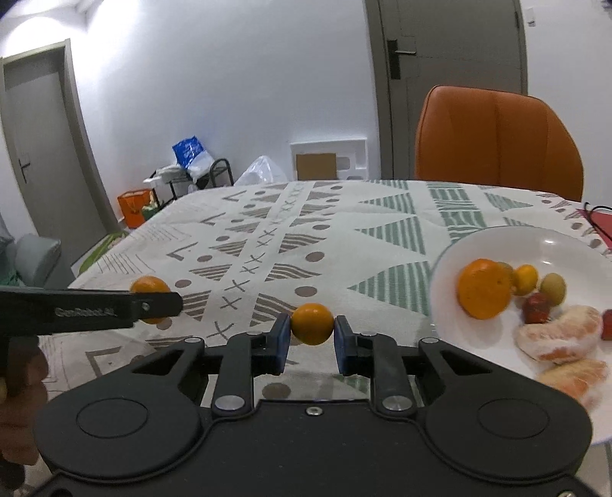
How far does the small red fruit at <536, 308> lie from the point of view of this shot? No need to be exact. Reply in plain English.
Answer: 16 centimetres or so.
Check whether the camera can see an orange chair. Answer yes or no.
Answer: yes
In this picture, how far from the camera is the white plate? No need to be exact. Reply in plain English.
Answer: I'd say 21 centimetres.
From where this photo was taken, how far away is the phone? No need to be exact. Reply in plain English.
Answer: I can't find the phone in this picture.
